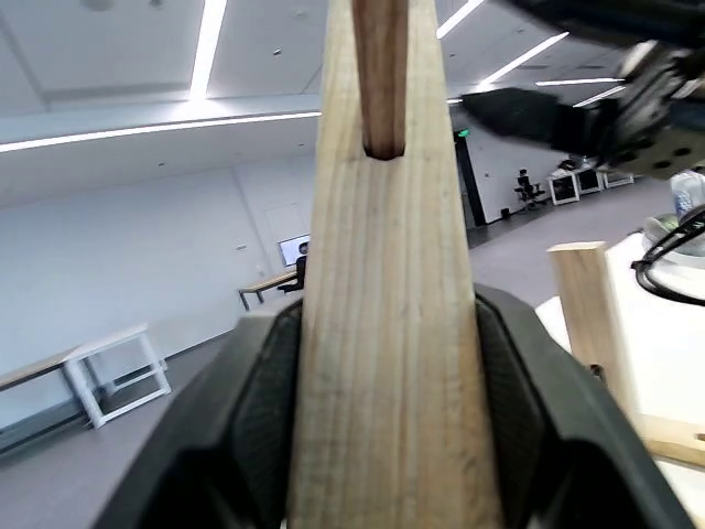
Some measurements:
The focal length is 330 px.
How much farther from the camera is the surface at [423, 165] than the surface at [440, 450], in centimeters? 2.7 cm
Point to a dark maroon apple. Can't see any dark maroon apple
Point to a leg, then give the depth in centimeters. [384, 332], 7.7 cm
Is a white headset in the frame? No
